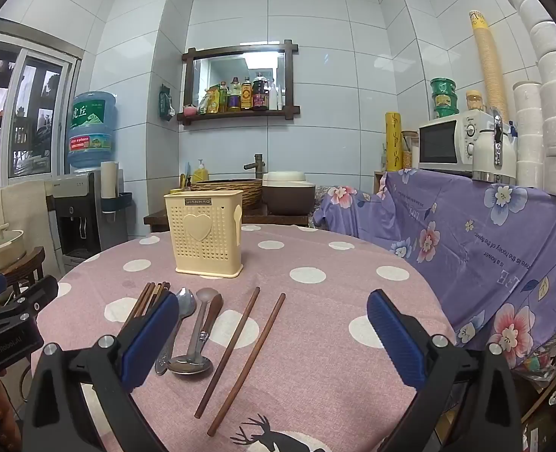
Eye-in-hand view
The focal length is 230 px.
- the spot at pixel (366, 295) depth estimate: 35.0 centimetres
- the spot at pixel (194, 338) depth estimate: 25.0 centimetres
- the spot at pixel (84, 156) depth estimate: 78.6 centimetres
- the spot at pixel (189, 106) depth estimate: 124.9 centimetres
